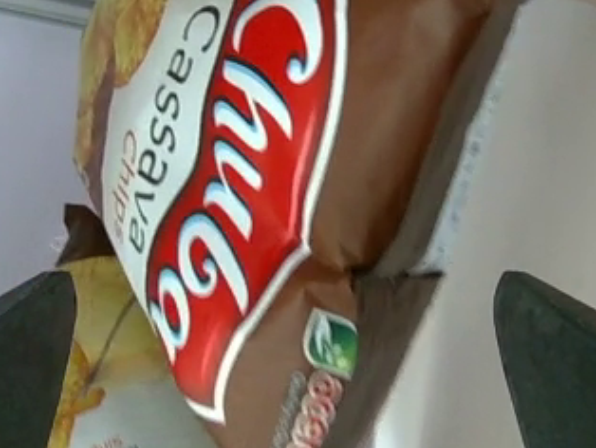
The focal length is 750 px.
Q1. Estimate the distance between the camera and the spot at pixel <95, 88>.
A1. 29.3 centimetres.

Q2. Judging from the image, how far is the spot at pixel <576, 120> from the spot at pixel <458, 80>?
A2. 33.5 centimetres.

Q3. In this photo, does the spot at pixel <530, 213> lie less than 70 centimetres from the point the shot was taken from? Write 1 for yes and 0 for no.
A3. 1

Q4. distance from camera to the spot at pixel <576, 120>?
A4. 47.1 centimetres.

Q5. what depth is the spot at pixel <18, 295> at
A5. 13.0 centimetres.

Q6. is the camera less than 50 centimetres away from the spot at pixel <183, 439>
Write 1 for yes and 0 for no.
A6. 1

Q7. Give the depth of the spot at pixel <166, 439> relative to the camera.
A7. 29.4 centimetres.

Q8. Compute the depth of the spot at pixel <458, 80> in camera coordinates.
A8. 16.9 centimetres.

